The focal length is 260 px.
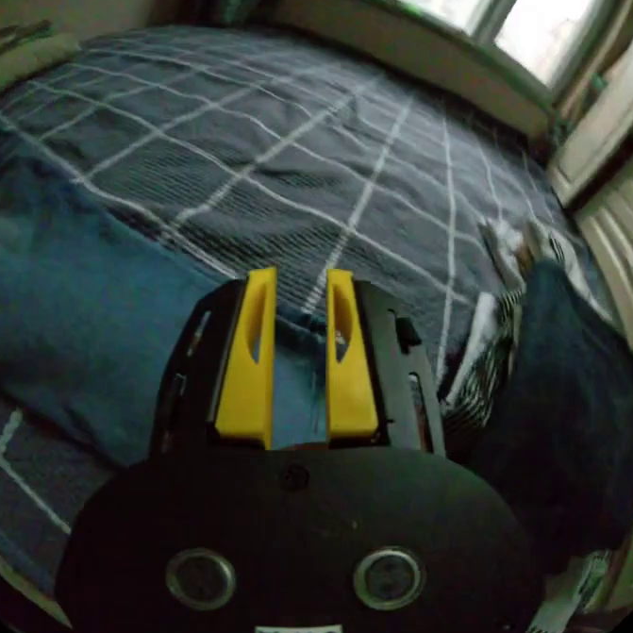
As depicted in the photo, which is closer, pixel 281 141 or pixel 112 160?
pixel 112 160

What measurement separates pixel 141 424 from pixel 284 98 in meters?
0.826

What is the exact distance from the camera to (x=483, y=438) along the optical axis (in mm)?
202

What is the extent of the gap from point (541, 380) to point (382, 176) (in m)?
0.530

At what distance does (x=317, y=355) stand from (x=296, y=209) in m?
0.252

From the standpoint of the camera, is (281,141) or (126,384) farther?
(281,141)

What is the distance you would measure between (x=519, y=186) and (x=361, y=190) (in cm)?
101.1

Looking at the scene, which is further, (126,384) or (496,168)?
(496,168)

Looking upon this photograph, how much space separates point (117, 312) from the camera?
0.248 m

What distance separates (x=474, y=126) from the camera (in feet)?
3.888

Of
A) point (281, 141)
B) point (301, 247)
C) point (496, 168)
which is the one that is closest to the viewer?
point (301, 247)

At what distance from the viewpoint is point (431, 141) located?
2.583 ft

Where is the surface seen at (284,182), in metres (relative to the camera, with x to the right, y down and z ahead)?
(-0.059, -0.241, 0.440)

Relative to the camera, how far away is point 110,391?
0.219m

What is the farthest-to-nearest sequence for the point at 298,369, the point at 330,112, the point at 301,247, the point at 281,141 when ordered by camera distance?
the point at 330,112 → the point at 281,141 → the point at 301,247 → the point at 298,369

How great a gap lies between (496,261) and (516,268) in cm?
5.4

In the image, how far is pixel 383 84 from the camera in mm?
994

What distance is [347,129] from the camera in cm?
62.4

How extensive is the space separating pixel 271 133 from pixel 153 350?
1.685 ft

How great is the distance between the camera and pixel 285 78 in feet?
2.203

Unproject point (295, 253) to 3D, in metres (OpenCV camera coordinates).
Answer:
(-0.031, -0.092, 0.381)

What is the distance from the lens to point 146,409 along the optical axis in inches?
8.91

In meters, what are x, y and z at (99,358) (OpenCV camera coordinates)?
(-0.225, 0.053, 0.224)
